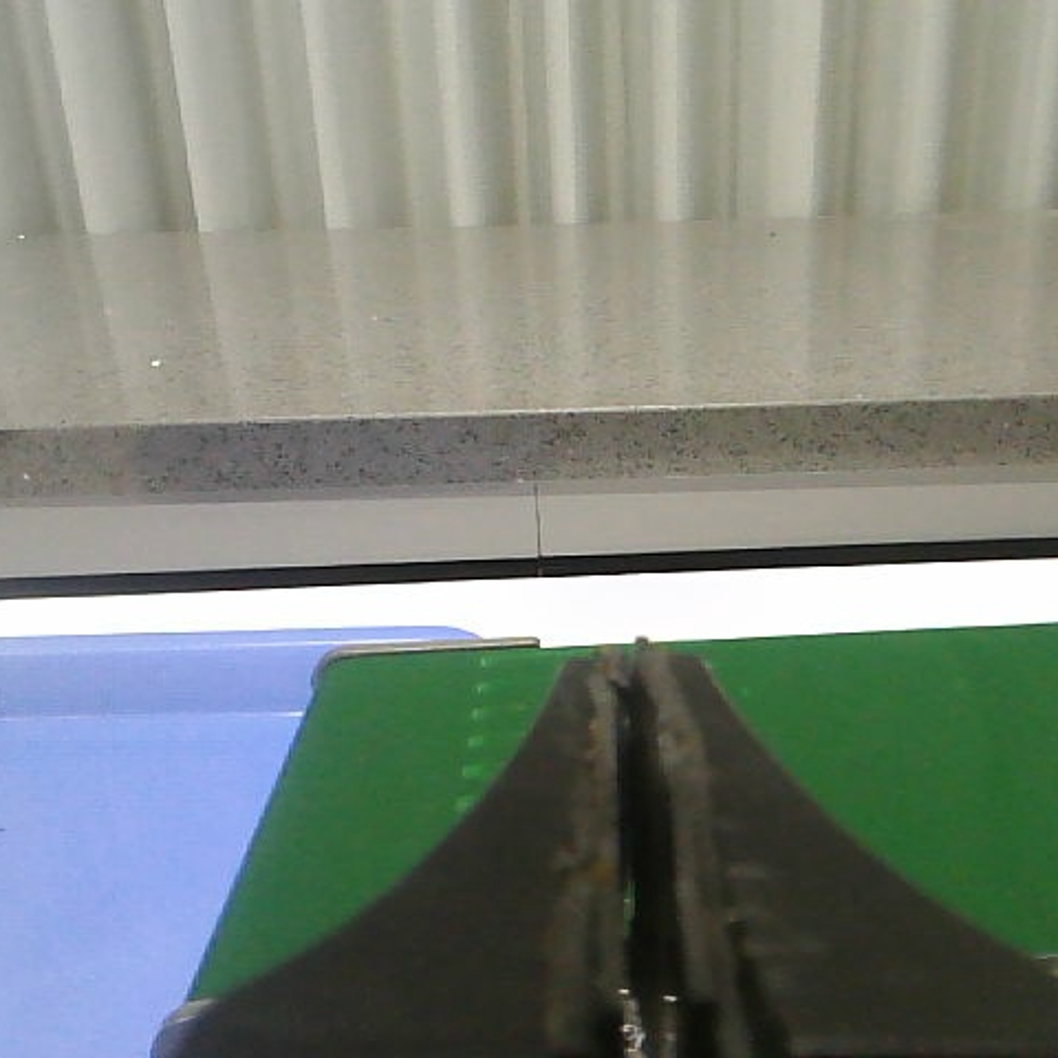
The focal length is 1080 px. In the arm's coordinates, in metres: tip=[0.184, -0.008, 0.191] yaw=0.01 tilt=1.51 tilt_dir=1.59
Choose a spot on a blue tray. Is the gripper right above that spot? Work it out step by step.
Blue tray: at (71, 816)
Going straight down, the gripper lands: below the image
Gap right in the image ≈ -0.194 m
Gap up in the image ≈ 0.212 m
Image right, in the arm's axes = (cos(yaw), sin(yaw)) = (cos(0.01), sin(0.01)) = (1.000, 0.010)
Image up, in the arm's axes = (-sin(yaw), cos(yaw)) = (-0.010, 1.000)
Move = gap right * image right + gap up * image up = -0.194 * (1.000, 0.010) + 0.212 * (-0.010, 1.000) = (-0.196, 0.210) m
New position = tip + move = (0.184, -0.008) + (-0.196, 0.210) = (-0.012, 0.202) m
Length of the move = sqrt((-0.196)^2 + 0.210^2) = 0.287 m
Lined up (within 0.02 m)? 0.287 >= 0.02, so no
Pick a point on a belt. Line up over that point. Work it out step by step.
Belt: at (909, 772)
Going straight down, the gripper lands: below the image
Gap right in the image ≈ 0.081 m
Gap up in the image ≈ 0.155 m
Image right, in the arm's axes = (cos(yaw), sin(yaw)) = (cos(0.01), sin(0.01)) = (1.000, 0.010)
Image up, in the arm's axes = (-sin(yaw), cos(yaw)) = (-0.010, 1.000)
Move = gap right * image right + gap up * image up = 0.081 * (1.000, 0.010) + 0.155 * (-0.010, 1.000) = (0.079, 0.156) m
New position = tip + move = (0.184, -0.008) + (0.079, 0.156) = (0.263, 0.148) m
Length of the move = sqrt(0.079^2 + 0.156^2) = 0.175 m
Lined up to begin with (within 0.02 m)? 0.175 >= 0.02, so no
